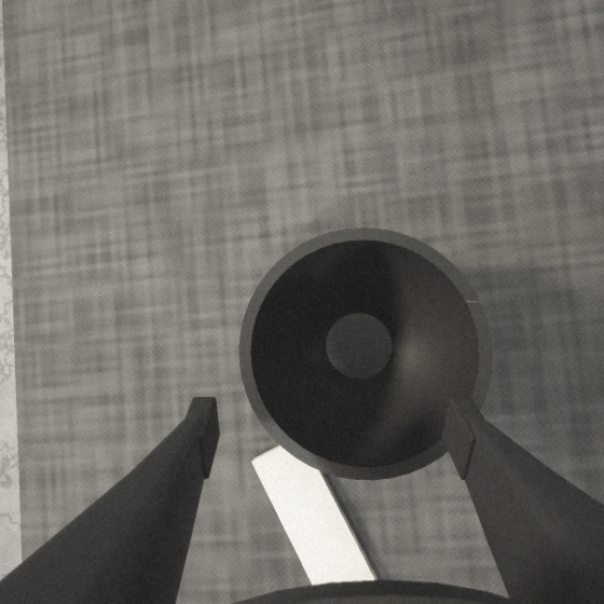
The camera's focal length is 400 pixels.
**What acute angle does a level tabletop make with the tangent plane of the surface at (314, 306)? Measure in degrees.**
49

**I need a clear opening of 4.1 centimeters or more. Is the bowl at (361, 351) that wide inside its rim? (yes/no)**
Yes.

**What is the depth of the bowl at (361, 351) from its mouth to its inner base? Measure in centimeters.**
4.7

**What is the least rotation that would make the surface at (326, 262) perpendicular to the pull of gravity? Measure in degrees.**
71

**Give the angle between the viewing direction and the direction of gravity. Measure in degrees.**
8

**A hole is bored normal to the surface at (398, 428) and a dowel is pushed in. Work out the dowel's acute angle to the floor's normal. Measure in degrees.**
64

